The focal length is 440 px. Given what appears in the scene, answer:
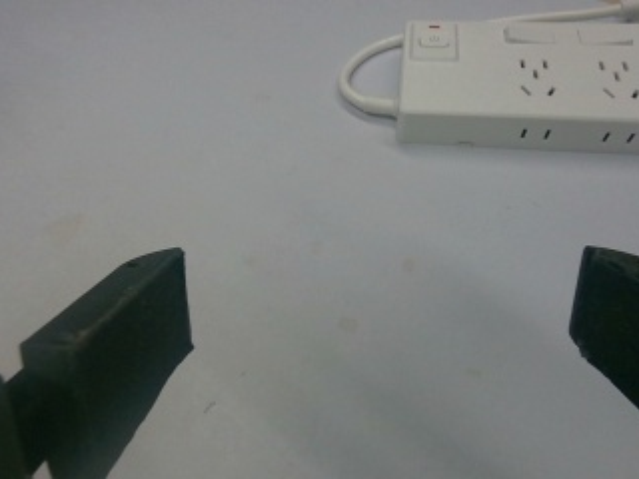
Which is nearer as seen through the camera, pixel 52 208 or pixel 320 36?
pixel 52 208

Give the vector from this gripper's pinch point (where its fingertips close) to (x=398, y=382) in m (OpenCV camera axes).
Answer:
(0.020, 0.055, 0.073)

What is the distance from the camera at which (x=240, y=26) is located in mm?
340

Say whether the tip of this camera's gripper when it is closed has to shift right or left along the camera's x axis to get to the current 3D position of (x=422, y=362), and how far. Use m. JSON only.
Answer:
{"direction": "right", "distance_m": 0.031}

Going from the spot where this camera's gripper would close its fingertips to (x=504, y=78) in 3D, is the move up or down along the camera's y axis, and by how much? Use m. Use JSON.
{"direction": "up", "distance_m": 0.099}

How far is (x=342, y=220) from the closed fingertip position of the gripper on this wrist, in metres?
0.122

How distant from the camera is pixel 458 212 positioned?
0.748ft

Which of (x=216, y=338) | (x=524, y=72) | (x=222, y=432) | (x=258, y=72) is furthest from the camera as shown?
(x=258, y=72)

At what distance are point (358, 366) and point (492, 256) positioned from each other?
86 mm

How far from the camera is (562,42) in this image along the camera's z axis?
254 millimetres

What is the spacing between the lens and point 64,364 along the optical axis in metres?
0.062

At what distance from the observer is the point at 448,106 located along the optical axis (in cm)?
23.7

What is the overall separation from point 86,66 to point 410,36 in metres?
0.241

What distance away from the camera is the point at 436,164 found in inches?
9.70

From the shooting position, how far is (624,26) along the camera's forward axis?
25.6 cm

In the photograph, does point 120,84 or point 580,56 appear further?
point 120,84

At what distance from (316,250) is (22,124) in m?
0.233

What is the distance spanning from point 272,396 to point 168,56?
26.4 cm

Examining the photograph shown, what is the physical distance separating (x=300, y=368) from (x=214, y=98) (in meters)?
0.194

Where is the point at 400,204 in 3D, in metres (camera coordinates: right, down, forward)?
(0.044, -0.019, 0.234)

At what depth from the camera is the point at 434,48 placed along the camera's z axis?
26.0 centimetres

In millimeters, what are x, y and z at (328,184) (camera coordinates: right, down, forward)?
(5, -31, 246)

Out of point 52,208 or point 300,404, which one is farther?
point 52,208

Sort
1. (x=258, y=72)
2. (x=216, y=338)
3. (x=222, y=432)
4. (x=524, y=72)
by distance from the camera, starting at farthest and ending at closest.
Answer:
1. (x=258, y=72)
2. (x=524, y=72)
3. (x=216, y=338)
4. (x=222, y=432)

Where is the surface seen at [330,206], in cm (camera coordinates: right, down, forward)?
(0.6, -1.8, 23.8)

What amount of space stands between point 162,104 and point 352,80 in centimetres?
12.9

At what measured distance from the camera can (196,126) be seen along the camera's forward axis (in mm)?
282
